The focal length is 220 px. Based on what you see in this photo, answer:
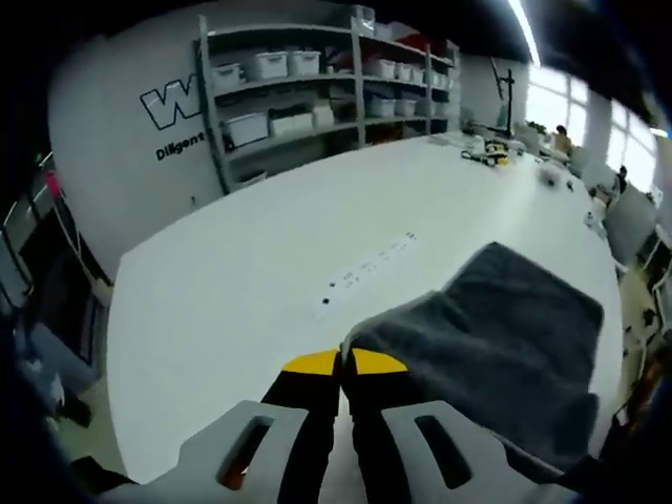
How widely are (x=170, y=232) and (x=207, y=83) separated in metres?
1.373

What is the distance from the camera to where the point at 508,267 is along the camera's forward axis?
1.108 ft

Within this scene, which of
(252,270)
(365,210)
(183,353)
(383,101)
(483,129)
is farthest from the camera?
(383,101)

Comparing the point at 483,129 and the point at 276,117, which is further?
the point at 276,117

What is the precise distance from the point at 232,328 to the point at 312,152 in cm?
269.3

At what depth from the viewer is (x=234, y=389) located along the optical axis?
0.229m

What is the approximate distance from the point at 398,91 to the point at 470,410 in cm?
413.0

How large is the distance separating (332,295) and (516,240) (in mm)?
442

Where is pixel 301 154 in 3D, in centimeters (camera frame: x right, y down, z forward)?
(-47.2, -119.0, 254.0)

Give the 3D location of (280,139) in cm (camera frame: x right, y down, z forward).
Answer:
(-55.3, -104.8, 184.3)

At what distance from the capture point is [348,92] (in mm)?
2481

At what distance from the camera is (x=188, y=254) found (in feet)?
1.522

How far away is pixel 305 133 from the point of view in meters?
1.972

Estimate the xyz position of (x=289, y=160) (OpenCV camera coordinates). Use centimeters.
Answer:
(-60.9, -109.4, 246.6)

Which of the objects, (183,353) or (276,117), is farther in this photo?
(276,117)

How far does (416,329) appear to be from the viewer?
0.267 m

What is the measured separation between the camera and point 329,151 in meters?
2.766

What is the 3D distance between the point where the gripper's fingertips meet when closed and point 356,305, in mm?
208

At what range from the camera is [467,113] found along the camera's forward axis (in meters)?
3.851

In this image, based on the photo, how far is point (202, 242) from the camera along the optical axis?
1.644 ft

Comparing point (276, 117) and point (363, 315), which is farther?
point (276, 117)

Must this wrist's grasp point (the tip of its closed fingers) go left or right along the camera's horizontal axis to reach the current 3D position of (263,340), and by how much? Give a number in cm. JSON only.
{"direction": "left", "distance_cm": 10.8}

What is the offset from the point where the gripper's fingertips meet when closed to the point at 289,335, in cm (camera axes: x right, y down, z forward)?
(-6.9, 6.8, 17.0)

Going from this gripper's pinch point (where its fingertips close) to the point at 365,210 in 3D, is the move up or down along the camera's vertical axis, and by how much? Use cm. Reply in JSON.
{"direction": "up", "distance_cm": 15.1}

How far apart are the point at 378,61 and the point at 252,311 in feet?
9.697

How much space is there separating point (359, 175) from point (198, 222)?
0.550m

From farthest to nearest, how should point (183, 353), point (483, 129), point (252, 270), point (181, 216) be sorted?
1. point (181, 216)
2. point (483, 129)
3. point (252, 270)
4. point (183, 353)
